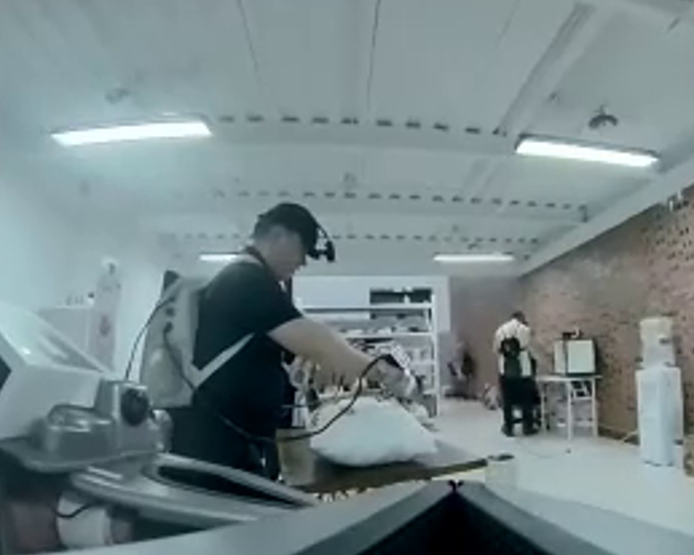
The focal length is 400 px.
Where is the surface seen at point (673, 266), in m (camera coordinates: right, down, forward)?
(2.935, -0.127, 2.888)

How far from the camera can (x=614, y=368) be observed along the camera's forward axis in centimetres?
374.0

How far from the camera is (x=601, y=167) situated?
3.418m

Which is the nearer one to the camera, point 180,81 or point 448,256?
point 180,81

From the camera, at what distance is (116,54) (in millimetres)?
2467

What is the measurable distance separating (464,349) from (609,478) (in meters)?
2.800

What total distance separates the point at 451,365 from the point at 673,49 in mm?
4360

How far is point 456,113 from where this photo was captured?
2.975 metres

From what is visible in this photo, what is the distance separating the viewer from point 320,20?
218.4 centimetres

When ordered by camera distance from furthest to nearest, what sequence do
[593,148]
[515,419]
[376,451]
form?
[515,419]
[593,148]
[376,451]

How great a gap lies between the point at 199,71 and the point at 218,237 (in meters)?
2.721

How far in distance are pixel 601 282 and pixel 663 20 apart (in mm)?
3298

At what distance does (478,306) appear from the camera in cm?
525.5

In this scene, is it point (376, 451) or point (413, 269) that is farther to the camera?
point (413, 269)

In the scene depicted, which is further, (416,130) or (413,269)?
(413,269)

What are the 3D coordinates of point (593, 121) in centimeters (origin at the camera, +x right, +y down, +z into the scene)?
(156.0, -106.1, 222.7)

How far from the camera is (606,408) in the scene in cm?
382.1

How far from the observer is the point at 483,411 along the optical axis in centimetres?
520.0

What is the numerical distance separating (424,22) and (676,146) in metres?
2.673

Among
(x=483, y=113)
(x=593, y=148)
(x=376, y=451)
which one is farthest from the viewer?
(x=483, y=113)

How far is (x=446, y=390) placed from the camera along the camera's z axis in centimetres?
516.3

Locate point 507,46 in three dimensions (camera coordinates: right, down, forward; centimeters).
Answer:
(92.6, -146.3, 219.3)

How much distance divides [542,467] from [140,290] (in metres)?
4.723
